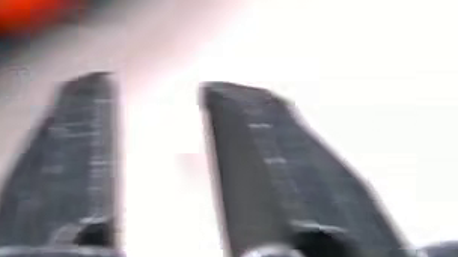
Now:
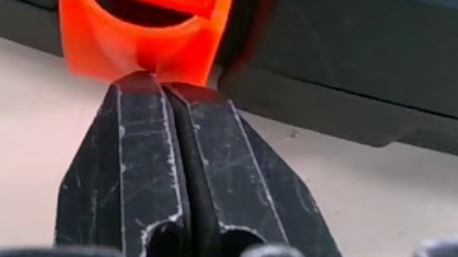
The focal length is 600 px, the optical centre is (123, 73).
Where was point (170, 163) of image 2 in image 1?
on the gripper
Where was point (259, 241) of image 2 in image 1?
on the gripper
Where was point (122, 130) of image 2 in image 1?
on the gripper
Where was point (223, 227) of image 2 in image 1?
on the gripper
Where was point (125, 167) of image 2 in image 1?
on the gripper
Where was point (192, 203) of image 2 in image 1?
on the gripper
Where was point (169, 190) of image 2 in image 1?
on the gripper
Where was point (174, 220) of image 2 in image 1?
on the gripper
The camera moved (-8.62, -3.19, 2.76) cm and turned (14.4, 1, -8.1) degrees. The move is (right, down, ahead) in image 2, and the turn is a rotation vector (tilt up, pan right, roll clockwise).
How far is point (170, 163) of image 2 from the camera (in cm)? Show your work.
Match in image 1: it moves with the camera, so can't triangulate
Depth ≈ 7.1 cm
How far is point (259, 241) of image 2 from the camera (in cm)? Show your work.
Match in image 1: it moves with the camera, so can't triangulate
Depth ≈ 6.2 cm
